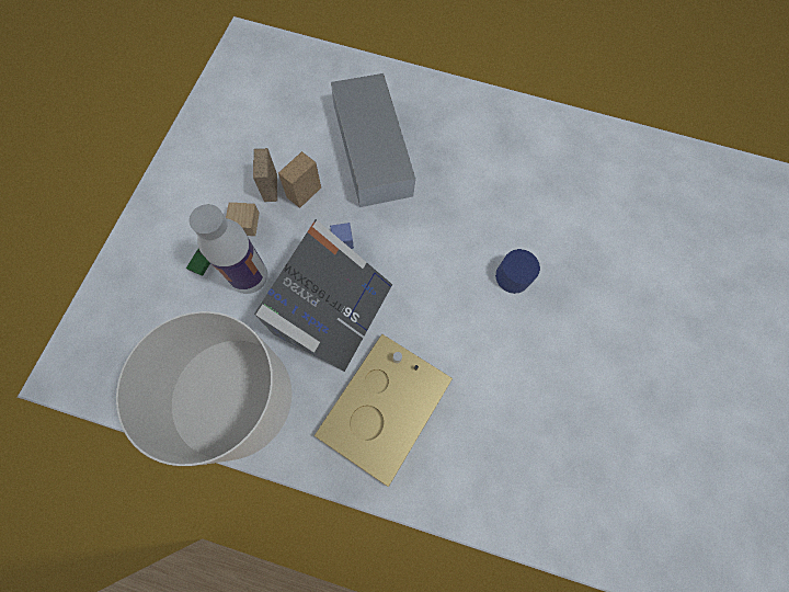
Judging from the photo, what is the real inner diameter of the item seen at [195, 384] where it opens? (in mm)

Around 130 millimeters.

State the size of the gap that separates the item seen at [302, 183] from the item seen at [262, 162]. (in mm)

Around 12 millimeters.

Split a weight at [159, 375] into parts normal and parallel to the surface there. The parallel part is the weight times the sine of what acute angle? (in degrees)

Around 89 degrees.

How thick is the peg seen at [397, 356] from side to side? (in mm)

Around 10 millimeters.

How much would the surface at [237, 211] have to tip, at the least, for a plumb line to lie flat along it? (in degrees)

Around 90 degrees.

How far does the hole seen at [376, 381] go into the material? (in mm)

Around 6 millimeters.

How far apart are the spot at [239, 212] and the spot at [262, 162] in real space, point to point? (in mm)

Around 65 millimeters.

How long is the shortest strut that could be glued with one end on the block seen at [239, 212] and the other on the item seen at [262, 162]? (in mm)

Around 15 millimeters.

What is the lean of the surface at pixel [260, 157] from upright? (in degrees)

Around 89 degrees.

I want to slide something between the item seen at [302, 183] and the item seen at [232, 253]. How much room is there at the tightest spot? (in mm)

Around 84 millimeters.

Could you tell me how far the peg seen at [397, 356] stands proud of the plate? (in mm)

Around 16 millimeters.

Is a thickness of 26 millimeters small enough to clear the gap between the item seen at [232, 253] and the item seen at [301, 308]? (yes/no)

Yes.

